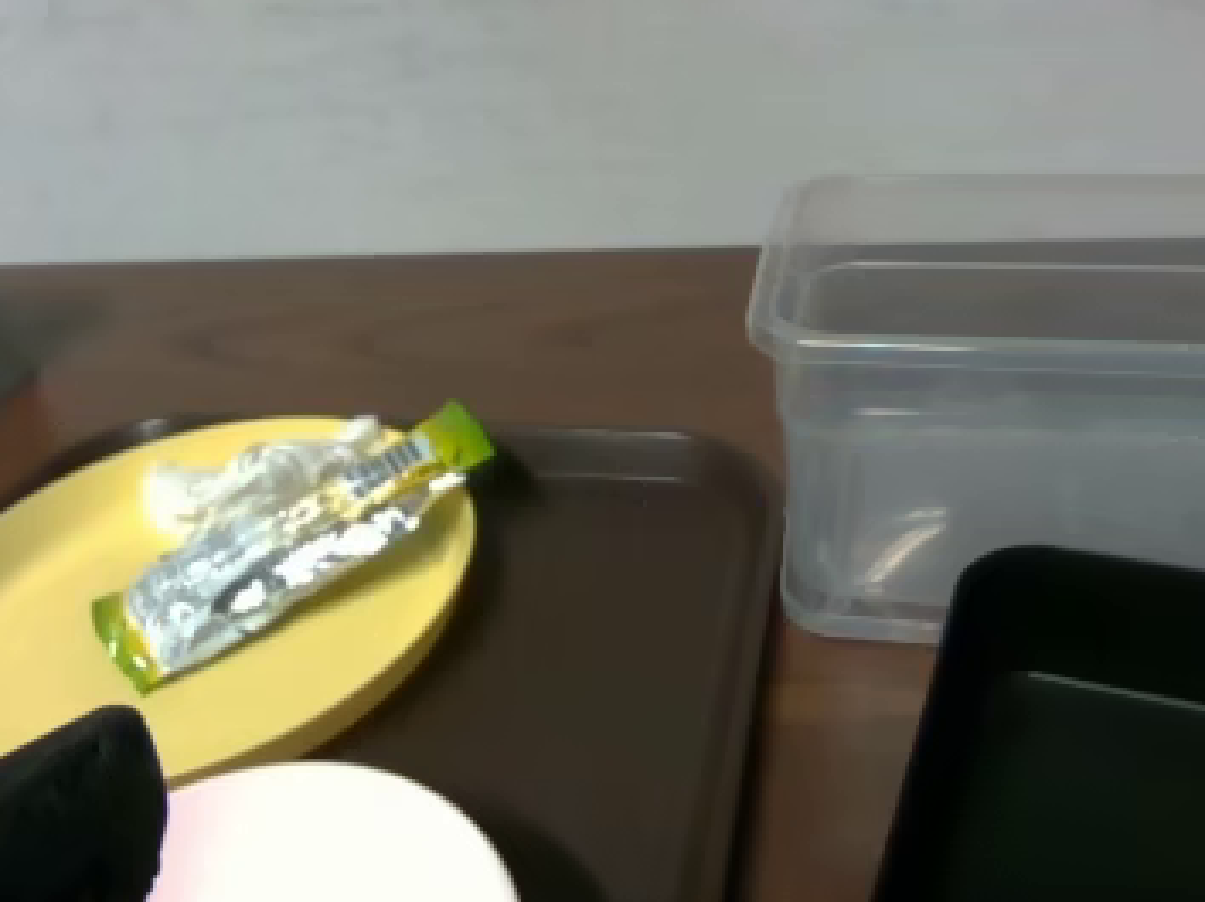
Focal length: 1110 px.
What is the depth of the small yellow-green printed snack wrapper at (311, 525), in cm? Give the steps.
Physical size ≈ 13.5 cm
Edge pixels: (110, 656), (475, 419)
Size in pixels = √((475 − 110)² + (656 − 419)²) = 435 px
Depth = focal length × physical size ÷ size in pixels = 1110 × 13.5 ÷ 435 = 34.4 cm
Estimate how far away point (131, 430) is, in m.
0.463
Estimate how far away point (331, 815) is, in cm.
24.9
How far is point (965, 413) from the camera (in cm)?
30.5
